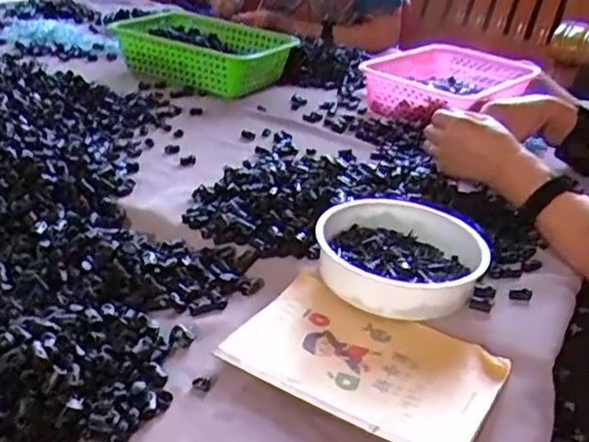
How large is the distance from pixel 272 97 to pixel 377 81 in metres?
0.18

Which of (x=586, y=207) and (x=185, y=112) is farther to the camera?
(x=185, y=112)

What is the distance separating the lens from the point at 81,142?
31.42 inches

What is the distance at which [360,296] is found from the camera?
1.860ft

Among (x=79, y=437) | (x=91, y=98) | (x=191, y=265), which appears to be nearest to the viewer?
(x=79, y=437)

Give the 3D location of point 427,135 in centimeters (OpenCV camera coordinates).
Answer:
(16.9, -11.0, 80.8)

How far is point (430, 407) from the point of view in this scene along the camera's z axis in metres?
0.47

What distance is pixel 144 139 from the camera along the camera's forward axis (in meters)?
0.86

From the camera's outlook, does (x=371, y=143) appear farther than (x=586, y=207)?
Yes

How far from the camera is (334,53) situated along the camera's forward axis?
116.7 cm

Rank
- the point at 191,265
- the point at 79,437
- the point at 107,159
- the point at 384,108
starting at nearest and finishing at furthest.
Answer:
the point at 79,437 → the point at 191,265 → the point at 107,159 → the point at 384,108

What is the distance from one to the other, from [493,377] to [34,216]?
44.8cm

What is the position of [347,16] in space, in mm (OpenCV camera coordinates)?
(135, -522, 1622)

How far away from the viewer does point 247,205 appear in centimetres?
67.9

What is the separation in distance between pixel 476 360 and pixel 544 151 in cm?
59.7

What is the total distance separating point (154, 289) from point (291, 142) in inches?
15.47

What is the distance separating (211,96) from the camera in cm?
102.3

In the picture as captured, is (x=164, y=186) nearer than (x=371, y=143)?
Yes

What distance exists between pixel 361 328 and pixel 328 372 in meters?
0.07

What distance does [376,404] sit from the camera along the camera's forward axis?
0.48 metres

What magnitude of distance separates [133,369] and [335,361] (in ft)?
0.54

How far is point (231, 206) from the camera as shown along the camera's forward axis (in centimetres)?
68.1

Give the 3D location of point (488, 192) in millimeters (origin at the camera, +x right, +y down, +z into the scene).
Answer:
(238, -35, 777)
